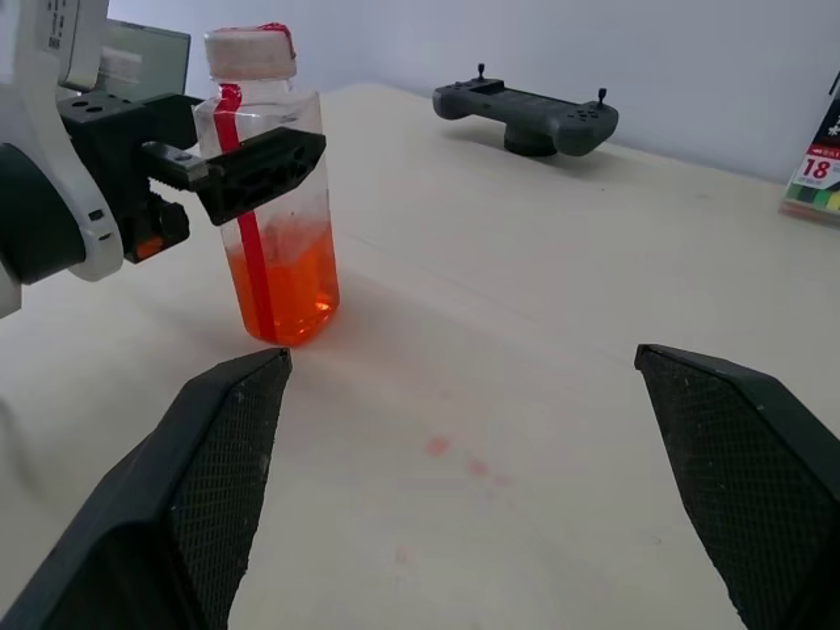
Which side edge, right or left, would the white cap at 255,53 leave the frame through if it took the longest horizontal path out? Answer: Right
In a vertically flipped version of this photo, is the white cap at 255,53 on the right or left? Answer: Left
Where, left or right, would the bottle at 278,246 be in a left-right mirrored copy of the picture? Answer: Right
